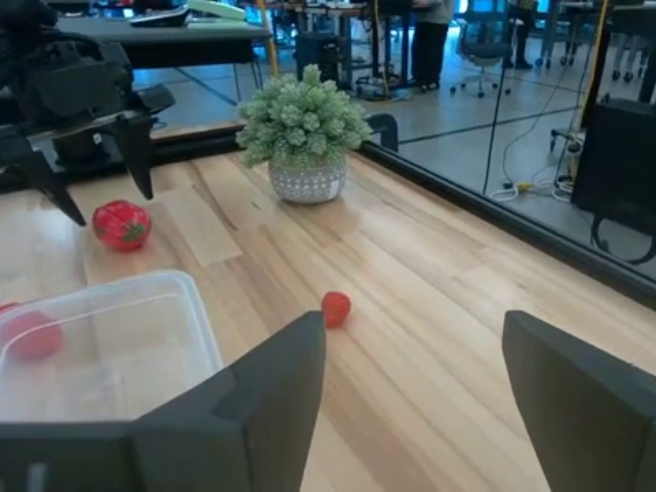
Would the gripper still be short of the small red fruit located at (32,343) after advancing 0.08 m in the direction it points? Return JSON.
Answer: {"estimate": true}
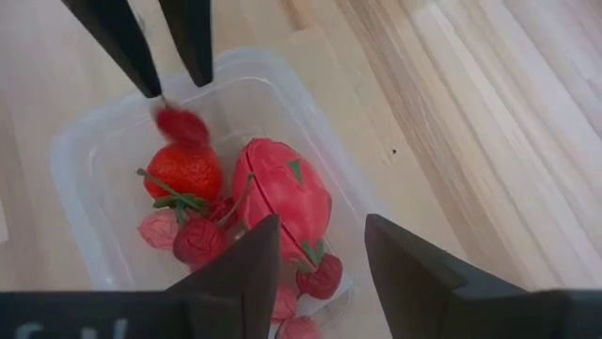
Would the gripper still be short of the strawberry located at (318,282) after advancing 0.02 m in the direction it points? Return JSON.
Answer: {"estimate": true}
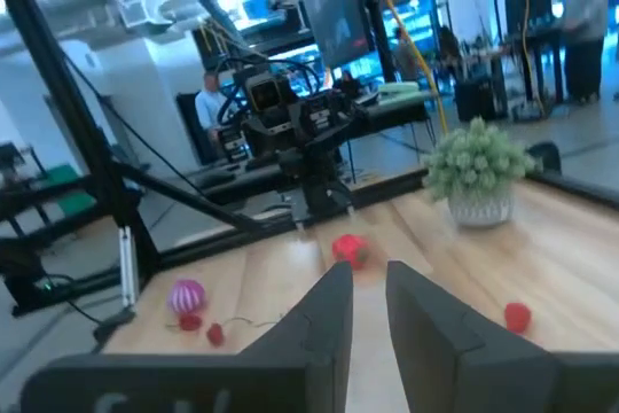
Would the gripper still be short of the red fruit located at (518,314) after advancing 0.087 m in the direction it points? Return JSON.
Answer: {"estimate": true}
